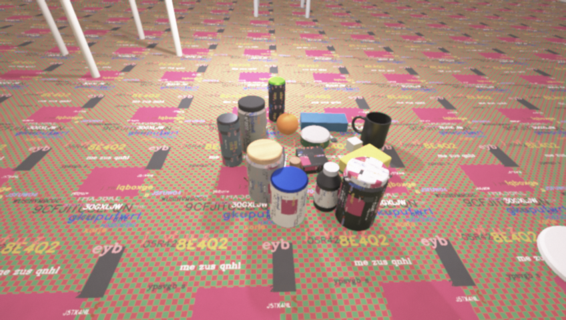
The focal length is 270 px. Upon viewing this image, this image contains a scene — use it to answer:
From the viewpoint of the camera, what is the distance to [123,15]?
1936mm

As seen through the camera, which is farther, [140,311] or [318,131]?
[318,131]

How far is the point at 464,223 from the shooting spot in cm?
58.8

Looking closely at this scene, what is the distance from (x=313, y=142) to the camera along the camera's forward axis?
2.464 ft

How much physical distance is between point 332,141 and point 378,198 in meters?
0.330

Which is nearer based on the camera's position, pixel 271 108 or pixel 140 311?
pixel 140 311

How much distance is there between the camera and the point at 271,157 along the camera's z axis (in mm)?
540

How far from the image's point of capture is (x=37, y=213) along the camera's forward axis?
0.576 meters

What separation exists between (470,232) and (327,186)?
0.317m

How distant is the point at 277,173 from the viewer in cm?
53.0

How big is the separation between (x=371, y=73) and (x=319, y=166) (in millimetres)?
744

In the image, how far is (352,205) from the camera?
0.520m

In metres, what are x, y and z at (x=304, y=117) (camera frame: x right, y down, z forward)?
(0.067, -0.134, 0.852)

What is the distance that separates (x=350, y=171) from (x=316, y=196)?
12.2 centimetres

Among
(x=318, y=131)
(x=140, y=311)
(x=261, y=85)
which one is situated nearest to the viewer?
(x=140, y=311)

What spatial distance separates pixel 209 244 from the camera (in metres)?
0.531

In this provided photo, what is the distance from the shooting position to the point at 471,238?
22.01 inches

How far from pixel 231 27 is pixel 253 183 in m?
1.535

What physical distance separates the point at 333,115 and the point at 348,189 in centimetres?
41.1

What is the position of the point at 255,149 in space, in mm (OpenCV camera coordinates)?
(-55, -22, 558)

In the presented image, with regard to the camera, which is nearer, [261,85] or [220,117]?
[220,117]

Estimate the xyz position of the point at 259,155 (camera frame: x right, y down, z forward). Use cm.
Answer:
(-4.5, -0.9, 54.2)

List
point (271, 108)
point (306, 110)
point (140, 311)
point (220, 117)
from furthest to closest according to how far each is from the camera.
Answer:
point (306, 110)
point (271, 108)
point (220, 117)
point (140, 311)
